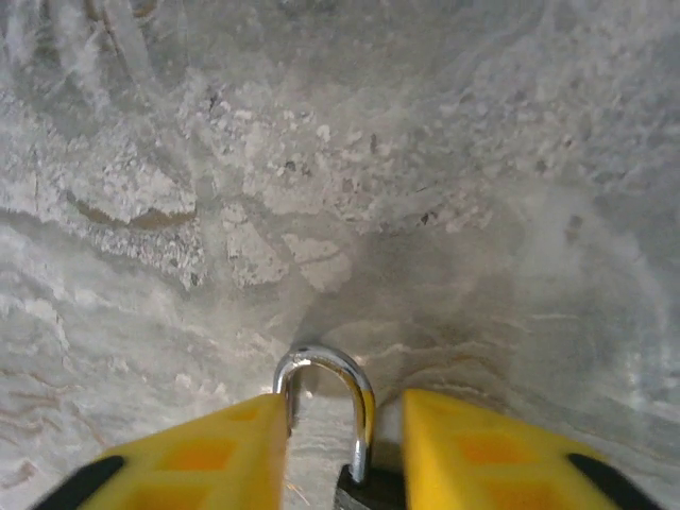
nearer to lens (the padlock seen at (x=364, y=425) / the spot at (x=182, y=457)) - the spot at (x=182, y=457)
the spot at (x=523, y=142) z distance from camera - 7.4 centimetres
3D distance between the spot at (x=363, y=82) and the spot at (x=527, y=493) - 7.4 centimetres
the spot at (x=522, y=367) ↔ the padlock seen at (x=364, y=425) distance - 3.7 centimetres
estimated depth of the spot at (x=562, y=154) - 7.3 centimetres
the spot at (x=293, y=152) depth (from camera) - 8.7 centimetres
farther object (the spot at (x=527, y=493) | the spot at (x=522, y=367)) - the spot at (x=522, y=367)
